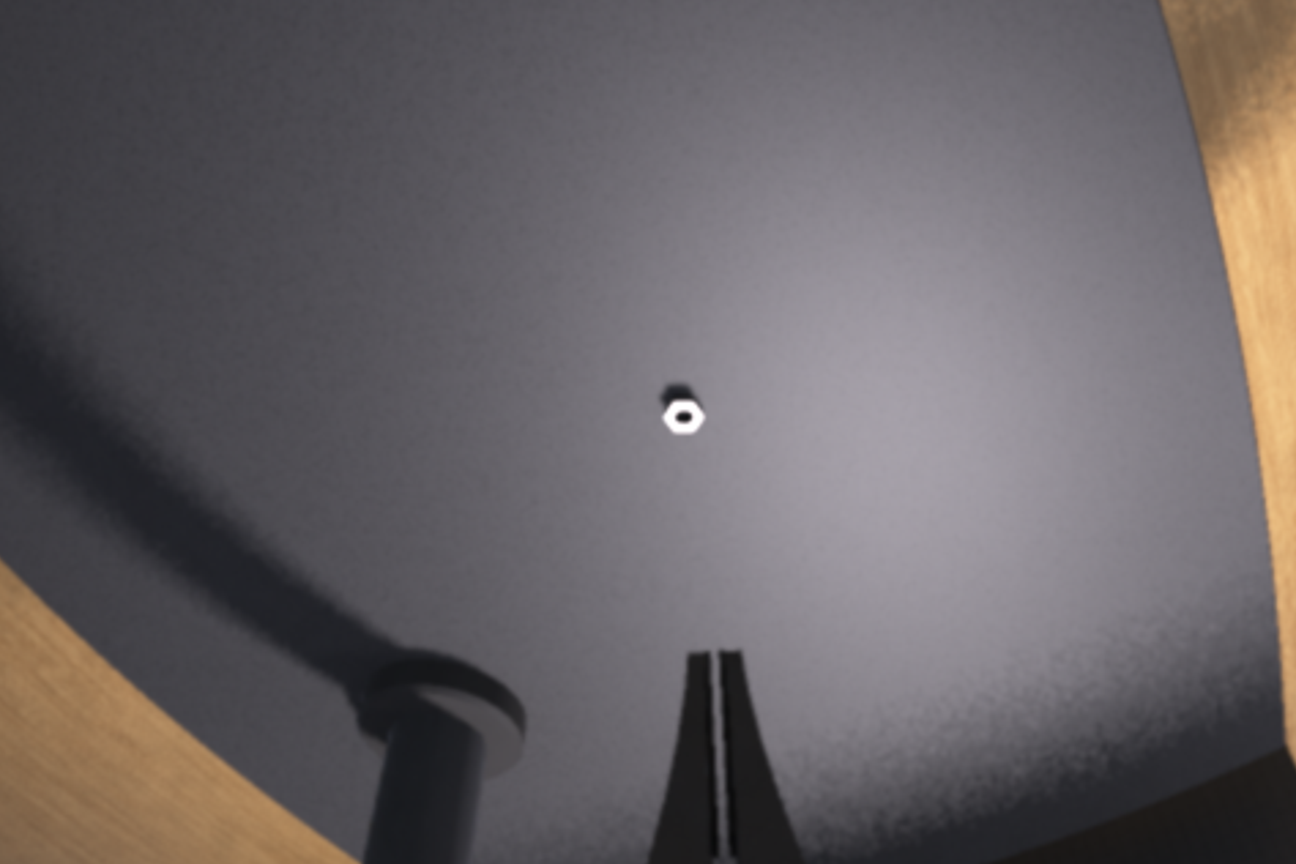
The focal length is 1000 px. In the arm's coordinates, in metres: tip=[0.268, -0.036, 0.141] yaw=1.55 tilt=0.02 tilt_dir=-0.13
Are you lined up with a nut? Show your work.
Nut: at (684, 419)
Spot straight below the gripper: (692, 94)
Error right in the image ≈ -0.008 m
Error up in the image ≈ -0.131 m
Image right, in the arm's axes = (cos(yaw), sin(yaw)) = (cos(1.55), sin(1.55)) = (0.021, 1.000)
Image up, in the arm's axes = (-sin(yaw), cos(yaw)) = (-1.000, 0.021)
Move = error right · image right + error up · image up = -0.008 · (0.021, 1.000) + (-0.131) · (-1.000, 0.021) = (0.131, -0.011) m
Target = tip + move = (0.268, -0.036) + (0.131, -0.011) = (0.399, -0.047) m
Distance to move = √(0.131² + (-0.011)²) = 0.131 m
Lined up (within 0.02 m)? 0.131 ≥ 0.02, so no
